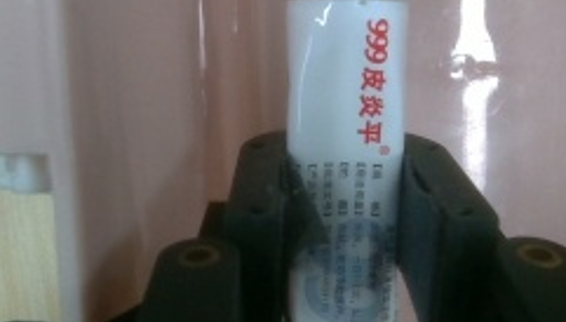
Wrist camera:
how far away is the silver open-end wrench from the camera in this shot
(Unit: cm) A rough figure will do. There isn't a silver open-end wrench in this view.
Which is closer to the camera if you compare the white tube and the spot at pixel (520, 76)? Should be the white tube.
